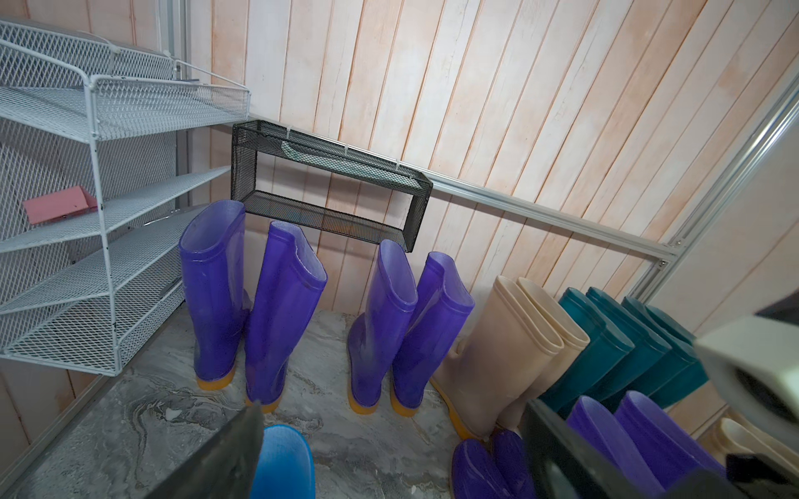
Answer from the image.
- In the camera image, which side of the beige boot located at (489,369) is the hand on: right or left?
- left
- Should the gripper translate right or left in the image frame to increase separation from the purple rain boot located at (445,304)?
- left
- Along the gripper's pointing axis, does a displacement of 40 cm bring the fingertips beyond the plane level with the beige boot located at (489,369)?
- yes
